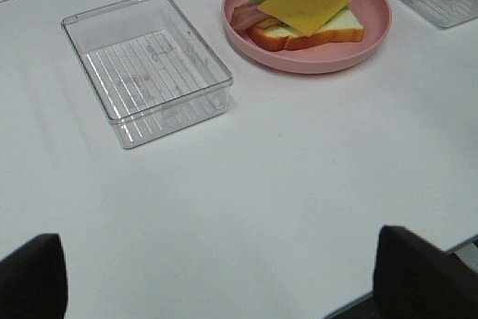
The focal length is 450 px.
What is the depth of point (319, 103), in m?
0.506
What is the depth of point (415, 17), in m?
0.608
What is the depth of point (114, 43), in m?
0.580
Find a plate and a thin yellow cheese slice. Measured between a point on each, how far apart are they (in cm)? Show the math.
Plate: at (370, 5), depth ≈ 59.5 cm
Thin yellow cheese slice: at (304, 6), depth ≈ 56.7 cm
Gap in the image plane ≈ 9.1 cm
Depth gap = 59.5 - 56.7 = 2.8 cm
Total distance = √(gap in the image plane² + depth gap²) = √(9.1² + 2.8²) = 9.5 cm
